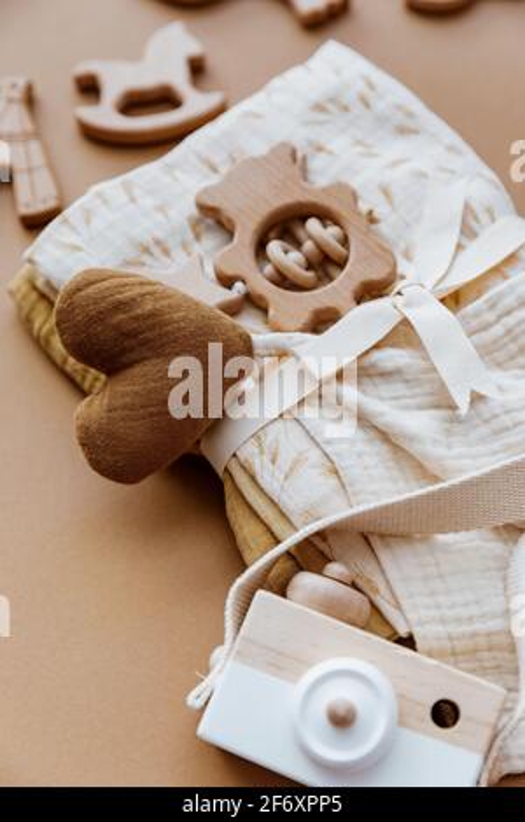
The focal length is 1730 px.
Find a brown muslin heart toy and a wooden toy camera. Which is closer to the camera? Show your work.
Brown muslin heart toy: at (139, 368), depth ≈ 65.8 cm
Wooden toy camera: at (345, 703), depth ≈ 58.4 cm
Compare the depths: 58.4 < 65.8
Answer: wooden toy camera
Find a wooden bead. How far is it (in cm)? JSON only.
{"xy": [329, 599], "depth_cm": 62.2}
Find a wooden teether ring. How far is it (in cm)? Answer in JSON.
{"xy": [282, 203], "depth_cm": 71.9}
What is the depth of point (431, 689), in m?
0.598
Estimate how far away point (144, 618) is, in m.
0.654
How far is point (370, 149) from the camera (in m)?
0.751
